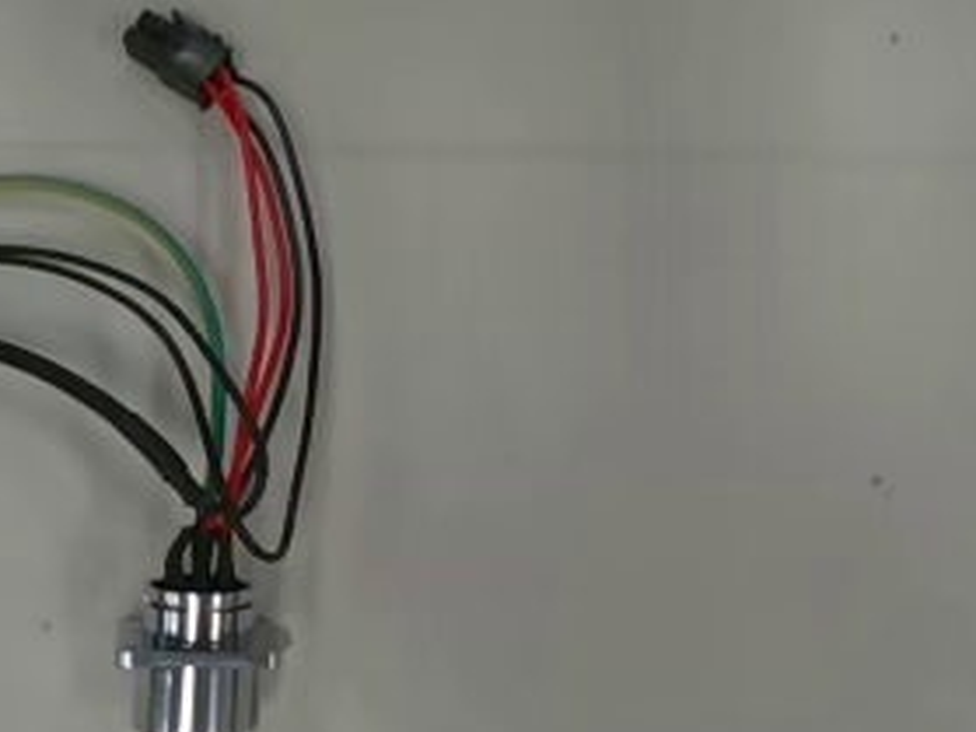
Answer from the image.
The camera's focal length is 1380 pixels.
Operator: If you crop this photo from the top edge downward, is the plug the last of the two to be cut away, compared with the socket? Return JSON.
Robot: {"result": "no"}
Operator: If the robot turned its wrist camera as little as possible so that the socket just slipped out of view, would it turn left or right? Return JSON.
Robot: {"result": "right"}
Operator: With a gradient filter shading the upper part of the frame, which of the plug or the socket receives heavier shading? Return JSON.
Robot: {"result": "the plug"}
